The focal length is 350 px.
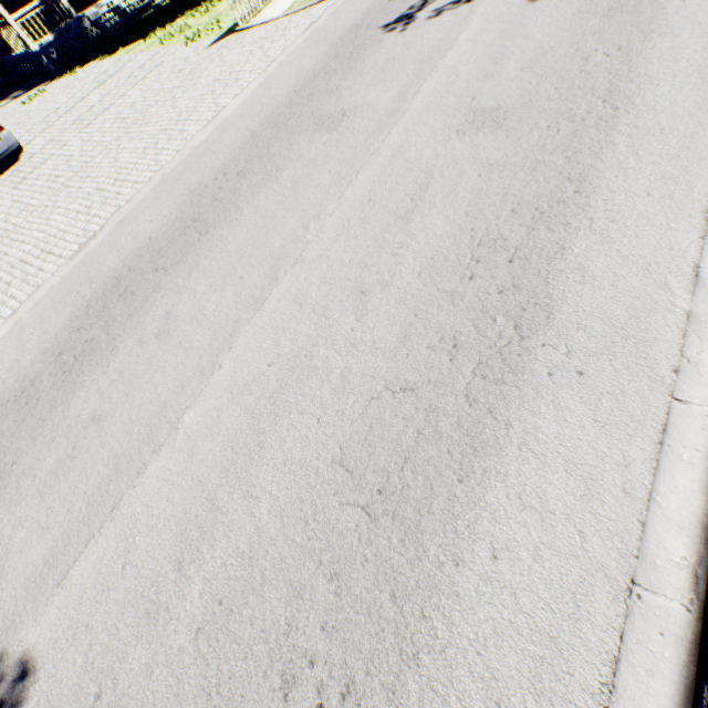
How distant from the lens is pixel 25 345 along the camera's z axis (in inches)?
217

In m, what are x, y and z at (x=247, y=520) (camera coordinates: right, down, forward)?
(-0.94, 1.46, 3.10)

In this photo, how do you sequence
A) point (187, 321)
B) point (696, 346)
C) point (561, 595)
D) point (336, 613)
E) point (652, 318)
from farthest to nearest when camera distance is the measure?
point (187, 321) > point (652, 318) > point (696, 346) > point (336, 613) > point (561, 595)

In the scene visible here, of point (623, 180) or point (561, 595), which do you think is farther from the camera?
point (623, 180)

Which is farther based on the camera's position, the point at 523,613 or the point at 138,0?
the point at 138,0

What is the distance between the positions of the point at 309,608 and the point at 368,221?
4.19 meters

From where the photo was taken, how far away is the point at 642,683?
1991 millimetres

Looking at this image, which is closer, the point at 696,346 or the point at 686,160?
the point at 696,346

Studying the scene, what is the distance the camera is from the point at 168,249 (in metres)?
5.73

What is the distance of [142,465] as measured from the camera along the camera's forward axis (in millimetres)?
3715

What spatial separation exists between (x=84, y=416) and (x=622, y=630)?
545cm

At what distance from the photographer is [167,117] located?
8.81 meters

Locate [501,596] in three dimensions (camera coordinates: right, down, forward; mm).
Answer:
(981, 1613, 2352)

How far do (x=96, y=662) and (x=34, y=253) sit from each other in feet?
24.5

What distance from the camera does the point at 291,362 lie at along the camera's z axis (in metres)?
3.84

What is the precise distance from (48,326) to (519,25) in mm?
9344

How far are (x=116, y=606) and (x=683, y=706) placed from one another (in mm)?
3991

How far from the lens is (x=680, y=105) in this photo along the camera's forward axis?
13.5ft

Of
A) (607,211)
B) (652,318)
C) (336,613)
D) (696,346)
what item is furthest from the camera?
(607,211)

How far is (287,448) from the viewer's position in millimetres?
3340

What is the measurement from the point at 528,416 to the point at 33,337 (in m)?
7.02

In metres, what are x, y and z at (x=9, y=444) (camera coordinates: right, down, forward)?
(-4.37, 1.14, 4.49)

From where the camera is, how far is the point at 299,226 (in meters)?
5.04
